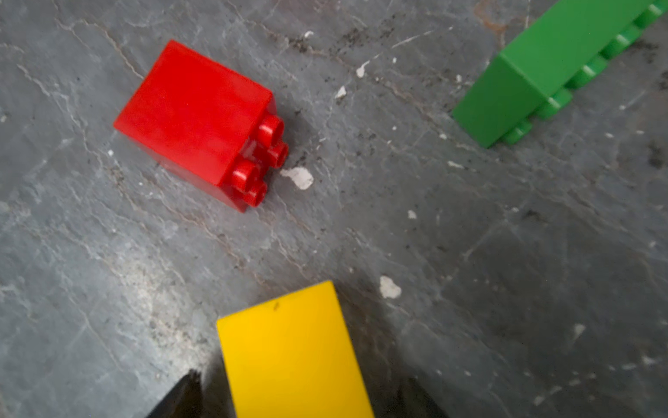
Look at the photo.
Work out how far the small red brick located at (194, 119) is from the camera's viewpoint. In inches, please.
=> Around 3.3 inches.
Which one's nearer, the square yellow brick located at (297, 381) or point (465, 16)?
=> The square yellow brick located at (297, 381).
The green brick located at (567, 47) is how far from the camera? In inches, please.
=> Around 3.8 inches.
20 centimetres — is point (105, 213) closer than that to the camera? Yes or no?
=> Yes.
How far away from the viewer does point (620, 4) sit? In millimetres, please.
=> Around 102 millimetres.
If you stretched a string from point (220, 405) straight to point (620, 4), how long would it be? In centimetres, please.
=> Around 17.4 centimetres.
